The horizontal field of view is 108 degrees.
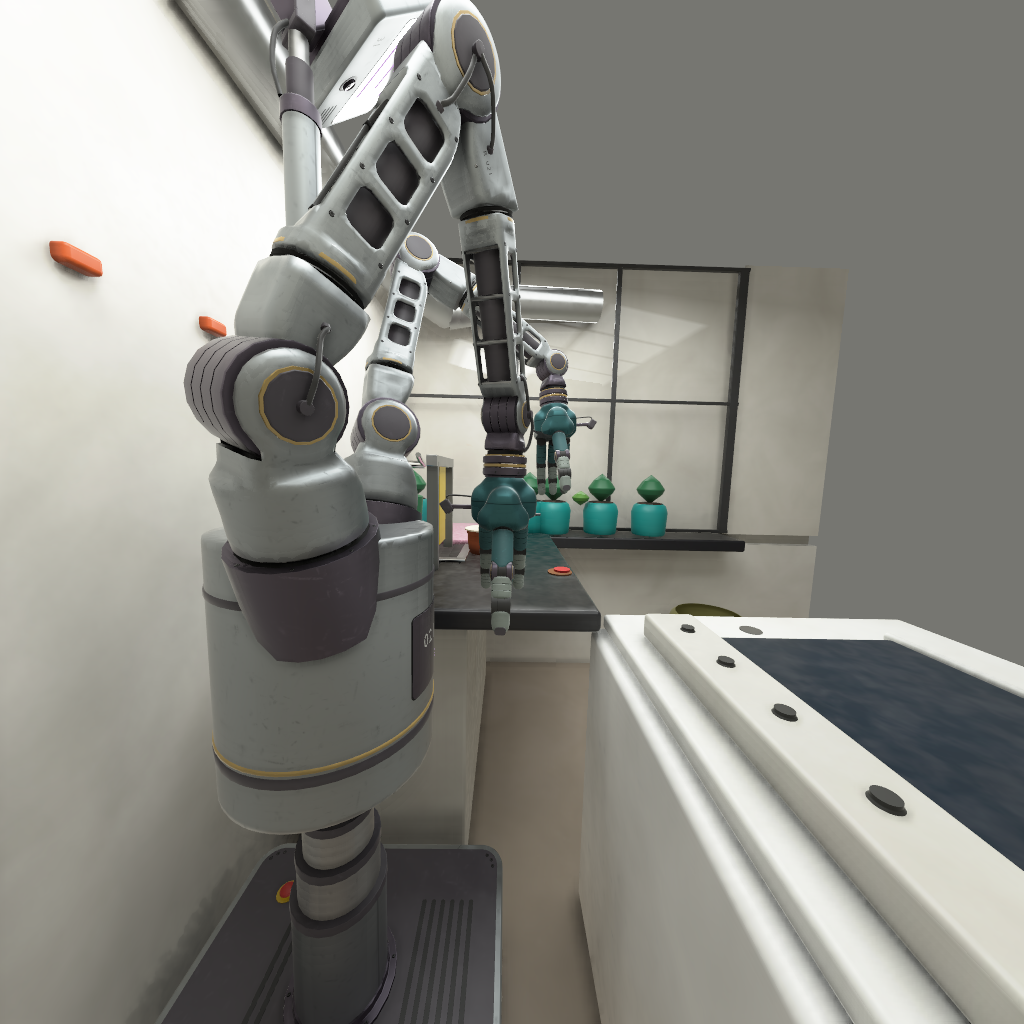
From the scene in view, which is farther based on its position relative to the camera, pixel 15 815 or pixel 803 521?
pixel 803 521

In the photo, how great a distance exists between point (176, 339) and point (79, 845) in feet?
3.065

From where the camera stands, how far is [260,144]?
100.8 cm

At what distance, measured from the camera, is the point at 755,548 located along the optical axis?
8.025ft

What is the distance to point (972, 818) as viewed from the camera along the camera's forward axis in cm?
39.9

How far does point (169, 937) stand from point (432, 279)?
5.276ft

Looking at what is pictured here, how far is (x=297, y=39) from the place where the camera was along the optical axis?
54.4 cm

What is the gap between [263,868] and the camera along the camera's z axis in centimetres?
92.6

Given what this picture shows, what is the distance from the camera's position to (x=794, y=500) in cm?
241.5

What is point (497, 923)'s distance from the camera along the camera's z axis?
2.712 feet

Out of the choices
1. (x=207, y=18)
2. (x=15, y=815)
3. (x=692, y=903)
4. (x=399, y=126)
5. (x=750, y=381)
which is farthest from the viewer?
(x=750, y=381)

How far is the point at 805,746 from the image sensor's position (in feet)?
1.508

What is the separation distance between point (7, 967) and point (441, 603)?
82.2cm

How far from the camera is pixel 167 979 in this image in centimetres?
77.9

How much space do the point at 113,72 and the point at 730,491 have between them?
111.85 inches

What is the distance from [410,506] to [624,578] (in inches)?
79.31

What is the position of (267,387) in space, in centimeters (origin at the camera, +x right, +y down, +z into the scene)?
(-23.8, -12.1, 35.6)

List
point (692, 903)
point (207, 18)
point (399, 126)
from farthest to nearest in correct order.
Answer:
point (207, 18) → point (692, 903) → point (399, 126)

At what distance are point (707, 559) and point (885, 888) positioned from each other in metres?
2.341

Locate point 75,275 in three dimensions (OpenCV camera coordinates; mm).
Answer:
(-702, -380, 587)

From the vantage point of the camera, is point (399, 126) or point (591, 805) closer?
point (399, 126)

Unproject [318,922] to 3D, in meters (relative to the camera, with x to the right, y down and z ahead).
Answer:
(-0.336, 0.713, 0.633)

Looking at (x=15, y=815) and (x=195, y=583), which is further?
(x=195, y=583)
